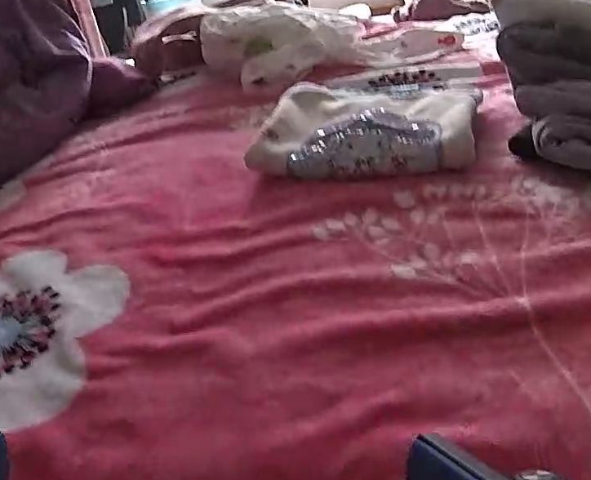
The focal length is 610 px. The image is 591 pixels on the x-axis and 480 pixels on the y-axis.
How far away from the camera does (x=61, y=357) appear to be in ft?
1.360

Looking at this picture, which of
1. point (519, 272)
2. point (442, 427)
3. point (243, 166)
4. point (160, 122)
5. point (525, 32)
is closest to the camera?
point (442, 427)

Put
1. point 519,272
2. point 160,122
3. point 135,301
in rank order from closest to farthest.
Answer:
point 519,272, point 135,301, point 160,122

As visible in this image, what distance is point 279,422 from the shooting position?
13.10 inches

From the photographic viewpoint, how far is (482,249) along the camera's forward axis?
1.410 feet

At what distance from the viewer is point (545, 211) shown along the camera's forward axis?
0.456 meters

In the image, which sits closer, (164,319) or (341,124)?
(164,319)

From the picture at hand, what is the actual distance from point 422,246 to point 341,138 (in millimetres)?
159

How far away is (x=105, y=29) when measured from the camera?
2.947m

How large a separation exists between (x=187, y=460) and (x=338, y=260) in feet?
0.637

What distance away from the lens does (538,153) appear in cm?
49.5

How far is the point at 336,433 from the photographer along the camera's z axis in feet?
1.045

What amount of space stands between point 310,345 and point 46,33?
0.750 metres

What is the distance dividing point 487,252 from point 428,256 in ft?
0.144

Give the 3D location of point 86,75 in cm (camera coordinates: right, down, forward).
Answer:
(-31.6, -26.1, 88.3)

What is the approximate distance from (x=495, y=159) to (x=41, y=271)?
435mm

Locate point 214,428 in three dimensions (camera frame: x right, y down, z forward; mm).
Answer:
(-46, 109, 338)

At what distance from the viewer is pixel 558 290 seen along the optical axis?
1.239 ft

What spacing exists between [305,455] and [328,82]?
621mm

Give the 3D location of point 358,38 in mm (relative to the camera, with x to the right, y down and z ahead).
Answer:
(106, -320, 932)

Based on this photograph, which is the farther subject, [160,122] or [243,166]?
[160,122]

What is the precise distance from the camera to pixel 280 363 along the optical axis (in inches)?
14.61
